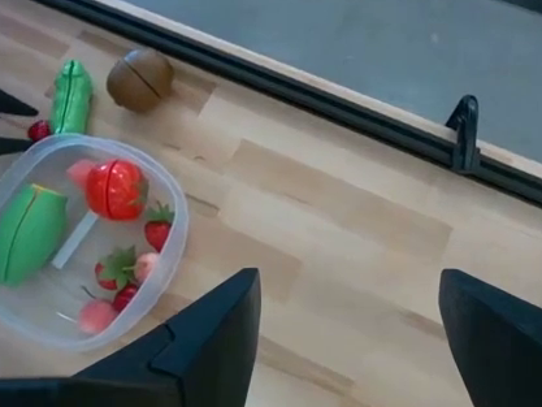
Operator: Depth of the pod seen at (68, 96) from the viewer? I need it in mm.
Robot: 440 millimeters
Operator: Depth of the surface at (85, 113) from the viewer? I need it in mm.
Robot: 447 millimeters
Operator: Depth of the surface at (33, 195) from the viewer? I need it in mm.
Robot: 385 millimeters
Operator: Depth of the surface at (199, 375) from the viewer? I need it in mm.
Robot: 64 millimeters
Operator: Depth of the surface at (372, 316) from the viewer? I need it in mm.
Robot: 362 millimeters
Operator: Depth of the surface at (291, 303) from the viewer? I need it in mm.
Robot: 375 millimeters
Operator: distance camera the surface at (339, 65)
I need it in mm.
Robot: 1374 millimeters
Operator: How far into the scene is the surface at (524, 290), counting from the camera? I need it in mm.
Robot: 349 millimeters
